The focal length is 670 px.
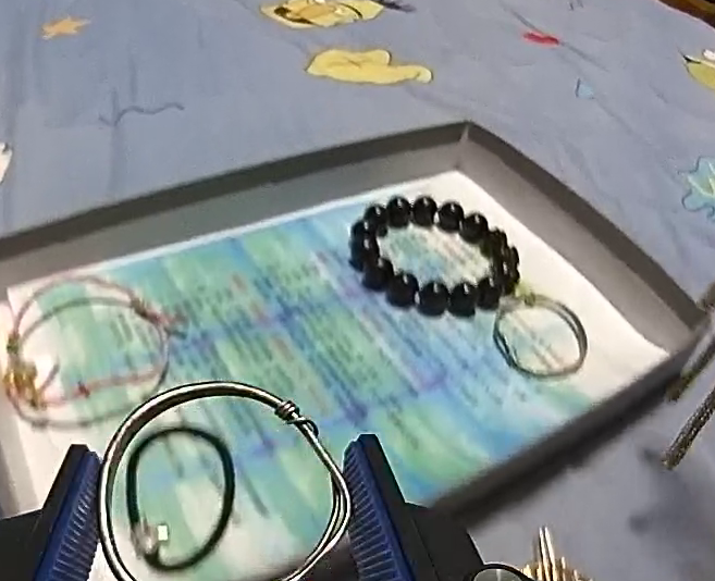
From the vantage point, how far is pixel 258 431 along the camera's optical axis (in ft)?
0.828

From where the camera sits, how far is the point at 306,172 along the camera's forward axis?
1.143ft

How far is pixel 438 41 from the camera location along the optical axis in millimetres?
577

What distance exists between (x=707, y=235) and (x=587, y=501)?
9.68 inches

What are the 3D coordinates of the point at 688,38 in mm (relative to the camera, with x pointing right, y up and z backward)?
(439, 315, -746)

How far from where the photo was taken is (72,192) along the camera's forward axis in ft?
1.144

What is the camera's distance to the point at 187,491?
0.227m

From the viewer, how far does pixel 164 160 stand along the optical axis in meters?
0.382

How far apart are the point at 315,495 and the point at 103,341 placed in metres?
0.115

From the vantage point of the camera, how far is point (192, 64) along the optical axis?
483 millimetres

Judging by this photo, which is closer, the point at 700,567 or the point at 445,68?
the point at 700,567

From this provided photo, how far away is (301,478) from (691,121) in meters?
0.492

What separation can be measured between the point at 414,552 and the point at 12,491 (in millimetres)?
164

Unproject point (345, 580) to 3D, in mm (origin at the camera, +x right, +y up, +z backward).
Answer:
(-1, -97, -211)

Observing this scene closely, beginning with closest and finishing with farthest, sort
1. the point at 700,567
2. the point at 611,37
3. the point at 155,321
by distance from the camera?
the point at 700,567, the point at 155,321, the point at 611,37

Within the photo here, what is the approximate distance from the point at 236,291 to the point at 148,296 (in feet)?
0.135

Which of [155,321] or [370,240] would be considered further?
[370,240]

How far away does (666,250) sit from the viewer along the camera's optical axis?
1.248ft

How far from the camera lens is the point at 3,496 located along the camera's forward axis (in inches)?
7.23

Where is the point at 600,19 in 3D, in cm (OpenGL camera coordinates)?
(30.3, 31.8, -72.3)

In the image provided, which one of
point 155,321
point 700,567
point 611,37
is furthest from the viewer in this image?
point 611,37

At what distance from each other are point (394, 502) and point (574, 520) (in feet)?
0.560

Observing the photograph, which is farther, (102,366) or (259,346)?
(259,346)
